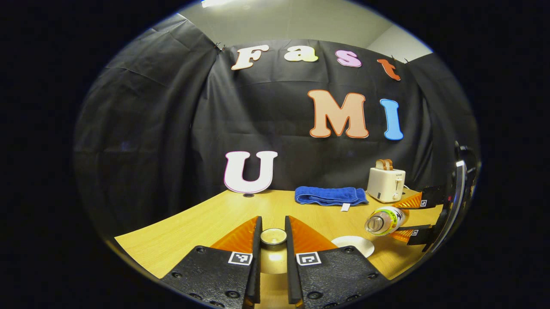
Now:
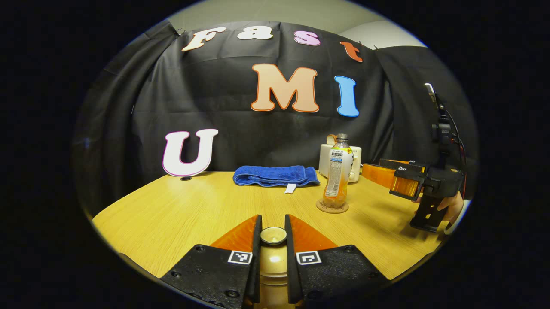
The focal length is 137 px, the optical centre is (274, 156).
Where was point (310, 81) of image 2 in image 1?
[360, 107]
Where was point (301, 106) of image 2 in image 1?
[353, 132]
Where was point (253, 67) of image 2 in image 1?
[309, 93]
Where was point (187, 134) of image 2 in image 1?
[248, 154]
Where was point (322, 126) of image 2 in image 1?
[371, 150]
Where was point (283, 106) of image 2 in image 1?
[338, 133]
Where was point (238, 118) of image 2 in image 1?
[296, 142]
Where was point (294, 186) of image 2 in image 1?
[348, 205]
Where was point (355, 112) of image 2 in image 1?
[400, 135]
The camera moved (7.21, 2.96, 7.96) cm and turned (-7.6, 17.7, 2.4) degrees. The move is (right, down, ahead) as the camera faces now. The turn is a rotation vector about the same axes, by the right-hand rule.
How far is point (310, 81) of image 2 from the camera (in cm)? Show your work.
Same point in image 1: (360, 107)
Lens distortion: too large to triangulate
Estimated depth ≈ 61.8 cm
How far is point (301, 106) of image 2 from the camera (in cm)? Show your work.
Same point in image 1: (353, 132)
Lens distortion: too large to triangulate
Estimated depth ≈ 63.9 cm
